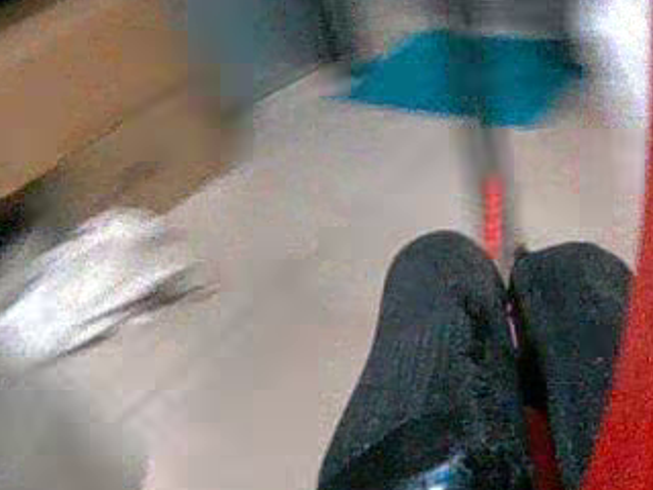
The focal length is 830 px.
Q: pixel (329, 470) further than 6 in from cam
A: no
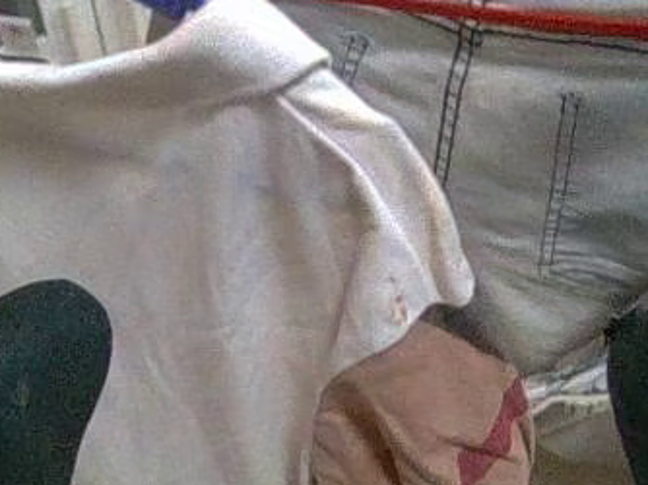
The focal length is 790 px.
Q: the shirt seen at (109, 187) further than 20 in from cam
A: no
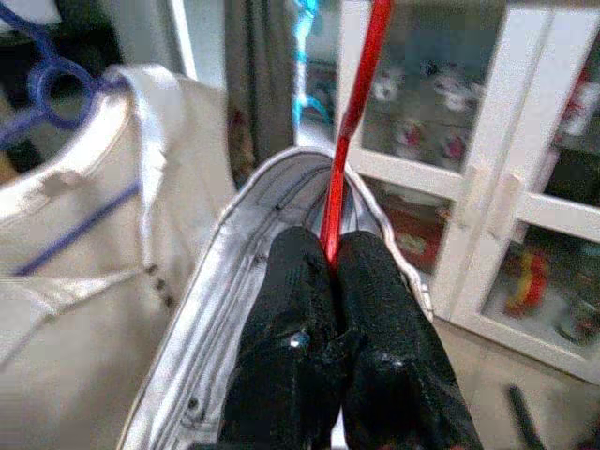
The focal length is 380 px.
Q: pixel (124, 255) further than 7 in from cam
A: yes
